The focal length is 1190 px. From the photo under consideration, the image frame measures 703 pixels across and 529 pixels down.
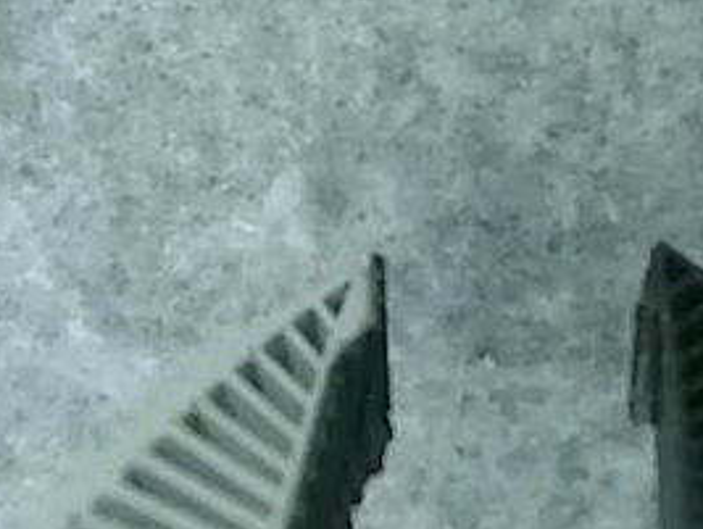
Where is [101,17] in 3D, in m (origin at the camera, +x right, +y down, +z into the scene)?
(-0.026, -0.026, 0.130)

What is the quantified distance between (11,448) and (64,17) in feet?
0.16

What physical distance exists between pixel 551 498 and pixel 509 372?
0.052 feet

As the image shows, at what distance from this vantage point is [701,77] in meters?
0.12

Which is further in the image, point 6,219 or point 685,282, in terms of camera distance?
point 6,219

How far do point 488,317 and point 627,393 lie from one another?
0.059ft

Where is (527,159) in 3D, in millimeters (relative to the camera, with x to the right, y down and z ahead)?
(19, -11, 127)

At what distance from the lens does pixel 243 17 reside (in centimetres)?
12.8

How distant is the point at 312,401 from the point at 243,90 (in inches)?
1.52

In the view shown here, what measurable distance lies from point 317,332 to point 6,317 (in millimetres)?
40

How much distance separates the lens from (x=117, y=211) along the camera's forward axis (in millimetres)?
135

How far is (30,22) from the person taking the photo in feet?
0.43

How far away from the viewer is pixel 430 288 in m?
0.13

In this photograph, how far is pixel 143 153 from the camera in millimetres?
133

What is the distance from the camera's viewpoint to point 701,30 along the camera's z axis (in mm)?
121

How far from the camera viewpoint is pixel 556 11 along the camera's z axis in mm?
123

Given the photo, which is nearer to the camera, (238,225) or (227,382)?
(227,382)

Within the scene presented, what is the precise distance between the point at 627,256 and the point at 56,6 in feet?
0.22

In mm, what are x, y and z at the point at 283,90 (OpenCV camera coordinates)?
(-7, -19, 129)

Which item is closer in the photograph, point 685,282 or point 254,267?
point 685,282

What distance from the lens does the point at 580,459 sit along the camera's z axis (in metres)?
0.14
